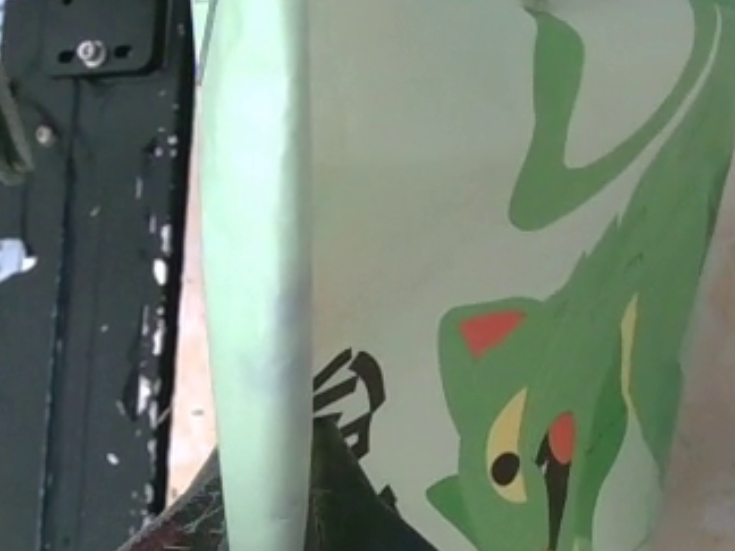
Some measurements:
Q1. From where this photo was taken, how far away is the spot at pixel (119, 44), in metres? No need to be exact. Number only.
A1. 0.49

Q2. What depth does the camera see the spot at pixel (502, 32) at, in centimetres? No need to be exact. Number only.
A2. 14

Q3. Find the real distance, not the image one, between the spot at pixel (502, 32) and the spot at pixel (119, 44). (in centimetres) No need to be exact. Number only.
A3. 39

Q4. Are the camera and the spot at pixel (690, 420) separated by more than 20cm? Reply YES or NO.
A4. YES

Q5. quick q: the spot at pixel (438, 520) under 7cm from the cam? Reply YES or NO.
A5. NO

